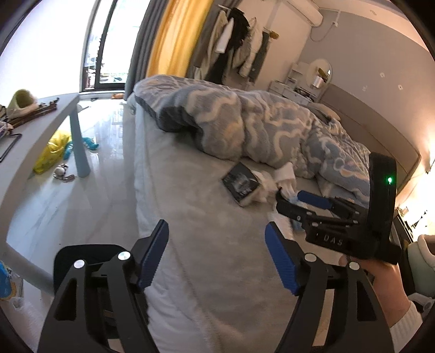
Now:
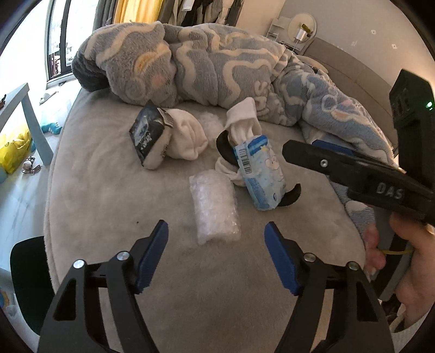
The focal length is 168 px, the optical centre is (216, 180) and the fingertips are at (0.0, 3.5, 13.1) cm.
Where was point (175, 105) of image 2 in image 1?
[238, 159]
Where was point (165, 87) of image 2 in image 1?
[237, 148]
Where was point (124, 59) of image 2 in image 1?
[220, 125]
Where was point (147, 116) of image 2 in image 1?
[245, 176]
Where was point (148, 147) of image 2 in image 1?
[246, 194]
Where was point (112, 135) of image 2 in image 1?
[208, 179]
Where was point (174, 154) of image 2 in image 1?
[256, 199]
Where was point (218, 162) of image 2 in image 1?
[275, 205]
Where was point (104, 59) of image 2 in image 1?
[205, 121]
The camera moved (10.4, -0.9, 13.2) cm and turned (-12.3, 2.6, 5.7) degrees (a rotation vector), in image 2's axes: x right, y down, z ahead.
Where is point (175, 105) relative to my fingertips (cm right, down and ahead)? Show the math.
Same point in image 1: (238, 159)
Lens distortion: too large to triangulate
Depth: about 28.5 cm
Right of the camera: about -7.6 cm
Down from the camera: about -14.1 cm
Offset = (right, down, depth) - fingertips = (-7.6, -14.1, 28.5) - (0.0, 3.5, 13.1) = (-7.6, -17.6, 15.4) cm
Between the fingers? no
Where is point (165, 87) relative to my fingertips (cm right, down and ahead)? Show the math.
Same point in image 1: (237, 148)
Lens distortion: too large to triangulate
Depth: about 23.3 cm
Right of the camera: about -8.2 cm
Down from the camera: about -15.1 cm
Offset = (right, down, depth) - fingertips = (-8.2, -15.1, 23.3) - (0.0, 3.5, 13.1) = (-8.2, -18.6, 10.2) cm
Between the fingers? no
